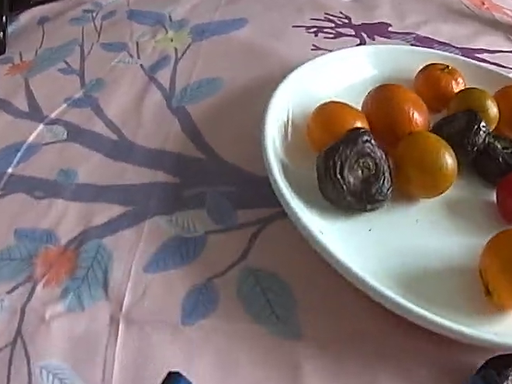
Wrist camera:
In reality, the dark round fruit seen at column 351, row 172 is 3.9 centimetres wide.
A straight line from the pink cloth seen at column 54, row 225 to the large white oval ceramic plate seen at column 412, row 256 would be 19.2 centimetres long.
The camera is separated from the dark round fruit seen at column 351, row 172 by 23.9 centimetres.
